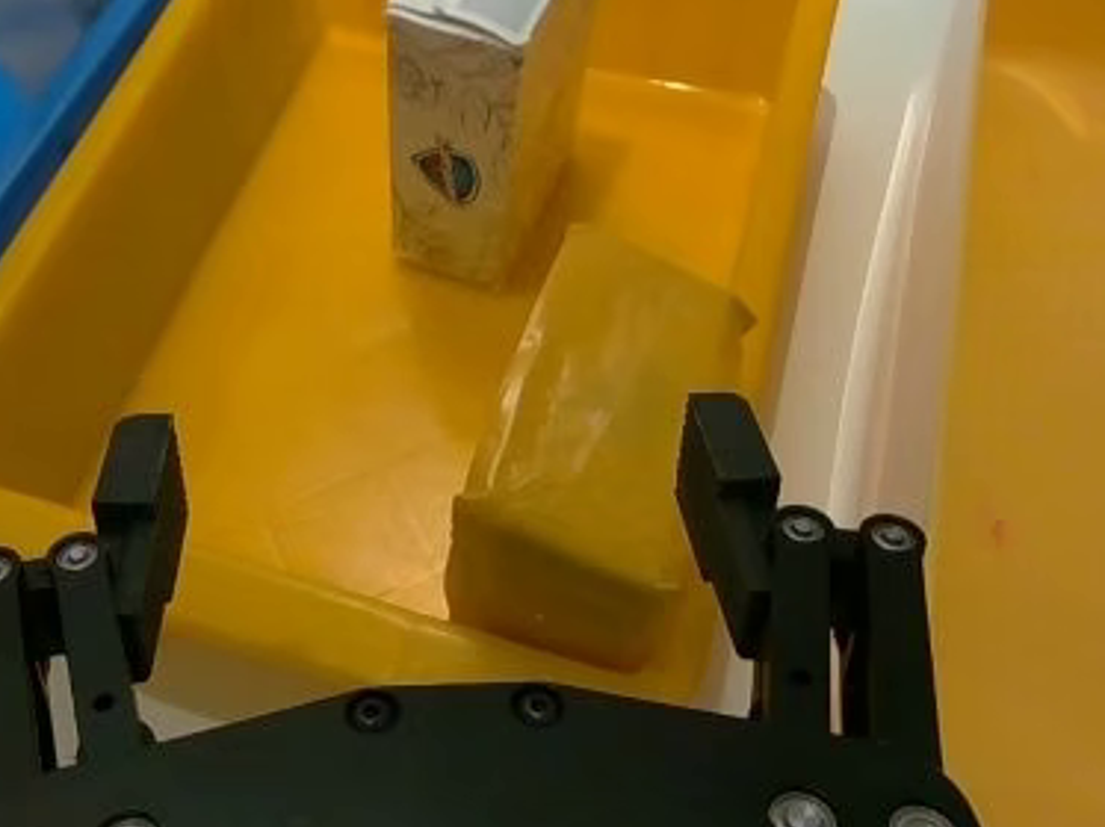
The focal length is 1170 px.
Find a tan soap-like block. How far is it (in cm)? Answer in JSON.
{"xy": [568, 559], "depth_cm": 18.7}
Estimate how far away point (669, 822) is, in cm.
10.5
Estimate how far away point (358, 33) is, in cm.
40.4
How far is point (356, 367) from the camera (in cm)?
33.0
